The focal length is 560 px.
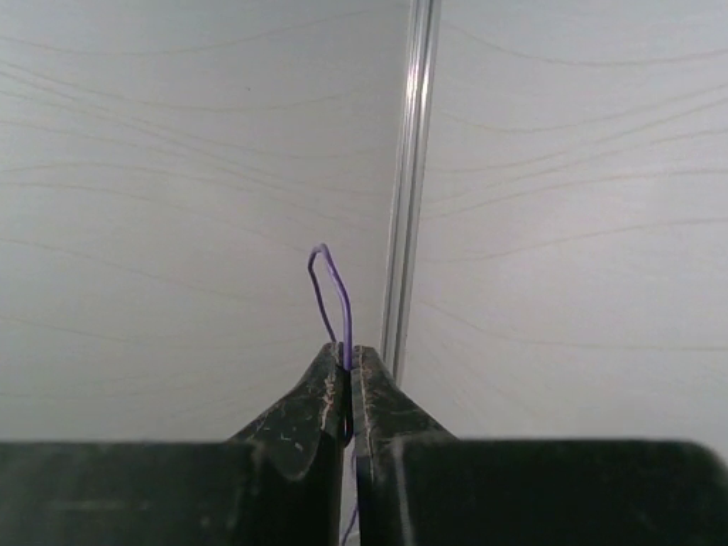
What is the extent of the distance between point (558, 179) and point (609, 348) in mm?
194

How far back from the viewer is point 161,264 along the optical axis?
0.741 m

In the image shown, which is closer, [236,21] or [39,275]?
[39,275]

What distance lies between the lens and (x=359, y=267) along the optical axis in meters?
0.871

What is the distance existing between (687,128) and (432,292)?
422 millimetres

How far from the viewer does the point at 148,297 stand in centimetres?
74.1

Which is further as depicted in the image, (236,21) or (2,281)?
(236,21)

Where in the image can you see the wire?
(348, 321)

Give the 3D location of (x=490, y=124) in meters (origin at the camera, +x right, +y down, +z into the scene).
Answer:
(0.163, -0.193, 0.727)

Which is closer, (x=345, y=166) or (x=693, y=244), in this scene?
(x=693, y=244)

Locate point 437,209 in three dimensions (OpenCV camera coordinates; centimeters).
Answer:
(10.9, -9.4, 82.9)

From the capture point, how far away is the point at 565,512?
32mm

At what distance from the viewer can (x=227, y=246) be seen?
2.541ft

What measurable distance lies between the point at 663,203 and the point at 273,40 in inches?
20.66

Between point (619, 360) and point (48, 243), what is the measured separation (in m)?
0.671

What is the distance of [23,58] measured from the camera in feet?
2.094

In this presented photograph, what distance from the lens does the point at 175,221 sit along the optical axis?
0.739 meters

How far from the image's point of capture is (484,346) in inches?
29.13
